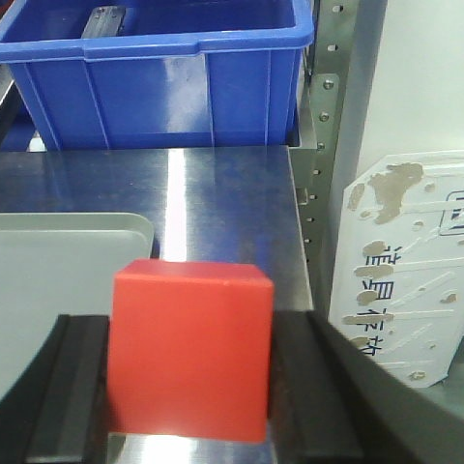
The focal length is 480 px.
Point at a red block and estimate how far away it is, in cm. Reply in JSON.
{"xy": [189, 329], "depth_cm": 9.9}
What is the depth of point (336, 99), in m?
0.681
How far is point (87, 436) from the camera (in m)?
0.077
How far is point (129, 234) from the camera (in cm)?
47.1
